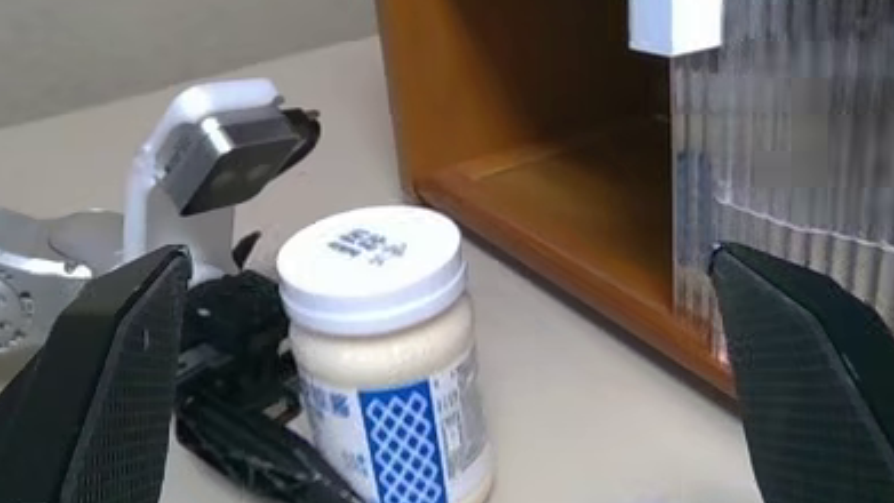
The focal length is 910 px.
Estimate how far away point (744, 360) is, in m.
0.103
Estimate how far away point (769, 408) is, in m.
0.095
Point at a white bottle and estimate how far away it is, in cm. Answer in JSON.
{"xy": [376, 302], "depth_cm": 26.0}
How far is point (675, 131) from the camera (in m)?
0.303
